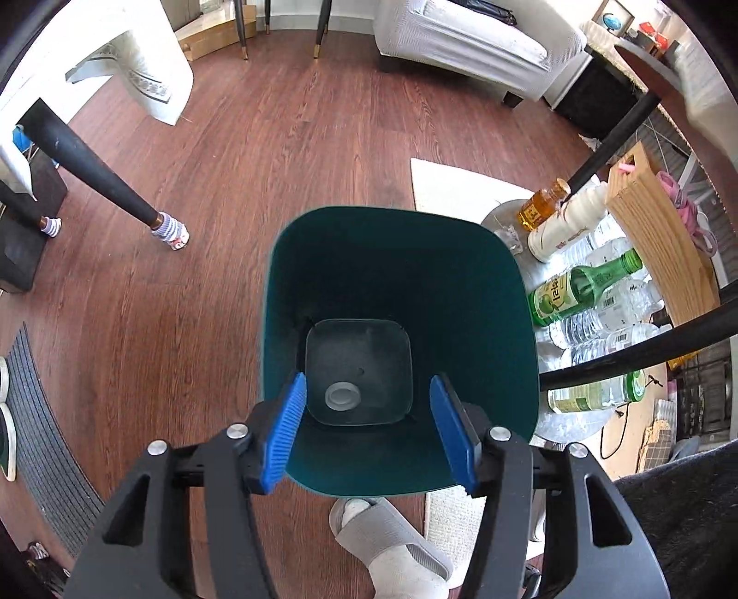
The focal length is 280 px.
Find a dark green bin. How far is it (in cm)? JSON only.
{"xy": [507, 295], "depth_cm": 25.3}
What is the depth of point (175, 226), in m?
0.439
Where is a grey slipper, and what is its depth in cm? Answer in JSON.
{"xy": [392, 540], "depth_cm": 31.8}
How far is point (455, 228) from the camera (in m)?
0.249
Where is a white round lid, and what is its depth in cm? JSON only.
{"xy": [343, 396], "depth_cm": 43.6}
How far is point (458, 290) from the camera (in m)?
0.330
